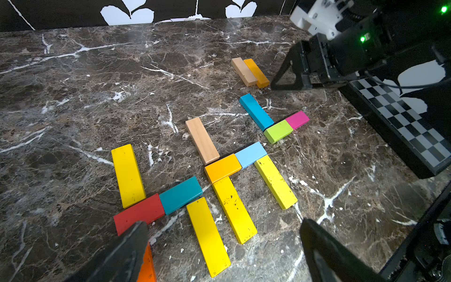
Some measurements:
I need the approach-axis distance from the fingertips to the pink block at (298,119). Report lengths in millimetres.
279 millimeters.

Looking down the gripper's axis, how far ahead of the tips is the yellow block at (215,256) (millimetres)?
59 millimeters.

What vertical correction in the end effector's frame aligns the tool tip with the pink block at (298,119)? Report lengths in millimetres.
44 millimeters down.

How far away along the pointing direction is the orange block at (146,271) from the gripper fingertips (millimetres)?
39 millimeters.

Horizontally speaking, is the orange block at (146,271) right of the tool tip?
No.

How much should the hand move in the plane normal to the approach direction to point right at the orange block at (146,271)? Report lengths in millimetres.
91 millimeters to the left; 135 millimeters down.

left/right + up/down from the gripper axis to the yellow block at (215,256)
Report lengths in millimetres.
8 millimeters to the left; 140 millimeters down.

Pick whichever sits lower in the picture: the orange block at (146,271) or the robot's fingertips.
The orange block at (146,271).

